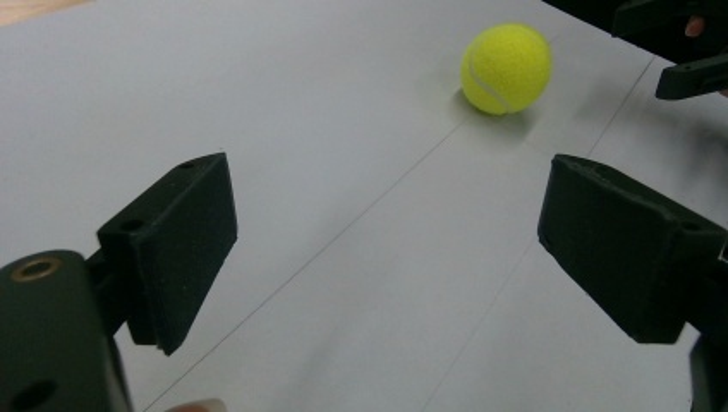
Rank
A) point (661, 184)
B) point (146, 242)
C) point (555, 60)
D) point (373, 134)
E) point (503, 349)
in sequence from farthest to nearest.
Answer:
point (555, 60) → point (661, 184) → point (373, 134) → point (503, 349) → point (146, 242)

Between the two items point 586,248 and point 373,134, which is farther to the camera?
point 373,134

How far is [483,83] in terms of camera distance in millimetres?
274

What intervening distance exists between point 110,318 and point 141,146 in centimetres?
20.0

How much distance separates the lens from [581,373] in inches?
7.77

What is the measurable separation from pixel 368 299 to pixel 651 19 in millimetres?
313

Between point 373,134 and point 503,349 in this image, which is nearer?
point 503,349

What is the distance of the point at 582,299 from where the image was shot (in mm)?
224

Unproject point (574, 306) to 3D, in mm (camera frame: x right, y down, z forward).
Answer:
(125, 59, 220)

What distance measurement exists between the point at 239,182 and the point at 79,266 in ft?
0.558

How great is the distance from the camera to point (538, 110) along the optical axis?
326 millimetres

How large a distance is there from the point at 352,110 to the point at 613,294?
235 mm

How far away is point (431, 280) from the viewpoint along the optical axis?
21.5cm

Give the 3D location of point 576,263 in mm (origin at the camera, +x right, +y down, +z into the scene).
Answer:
(50, 13, 87)

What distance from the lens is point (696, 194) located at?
29.4 centimetres

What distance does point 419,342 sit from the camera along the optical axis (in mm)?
193

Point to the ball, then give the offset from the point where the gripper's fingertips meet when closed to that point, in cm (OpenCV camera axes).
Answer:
[505,67], offset (9.6, -9.4, 15.5)

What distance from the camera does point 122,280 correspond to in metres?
0.067
